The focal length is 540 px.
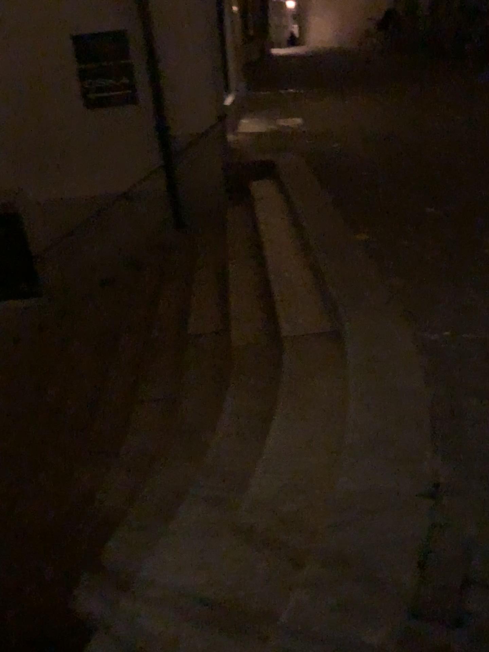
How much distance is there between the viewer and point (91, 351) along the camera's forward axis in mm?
4820

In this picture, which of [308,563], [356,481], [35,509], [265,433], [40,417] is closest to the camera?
[308,563]

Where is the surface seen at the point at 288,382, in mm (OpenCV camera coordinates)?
(232, 330, 2818)

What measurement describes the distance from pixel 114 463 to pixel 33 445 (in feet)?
4.12

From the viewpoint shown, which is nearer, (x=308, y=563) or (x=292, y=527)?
(x=308, y=563)

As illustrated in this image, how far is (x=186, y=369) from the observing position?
3609 millimetres

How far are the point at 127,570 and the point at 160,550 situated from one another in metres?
0.16

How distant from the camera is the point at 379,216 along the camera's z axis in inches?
164

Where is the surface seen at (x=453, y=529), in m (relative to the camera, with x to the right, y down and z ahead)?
(0.62, 0.62, 1.58)

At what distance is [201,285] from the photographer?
4.66 meters

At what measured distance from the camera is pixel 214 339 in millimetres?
3705

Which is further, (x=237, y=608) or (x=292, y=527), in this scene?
(x=292, y=527)

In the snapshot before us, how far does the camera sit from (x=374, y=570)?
149 cm

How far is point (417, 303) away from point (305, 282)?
0.90 meters

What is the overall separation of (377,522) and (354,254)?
7.19ft

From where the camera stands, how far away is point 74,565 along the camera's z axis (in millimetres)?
2455

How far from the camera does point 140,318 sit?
15.8 ft

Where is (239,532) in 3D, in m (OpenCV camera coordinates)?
(-0.01, 0.74, 1.88)

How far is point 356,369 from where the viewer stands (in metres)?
2.36

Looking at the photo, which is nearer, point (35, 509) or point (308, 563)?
point (308, 563)

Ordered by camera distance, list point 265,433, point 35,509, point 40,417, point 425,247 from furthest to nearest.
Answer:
point 40,417 > point 425,247 > point 35,509 > point 265,433

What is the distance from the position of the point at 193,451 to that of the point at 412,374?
117 centimetres

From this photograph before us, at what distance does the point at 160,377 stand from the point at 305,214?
5.89 feet
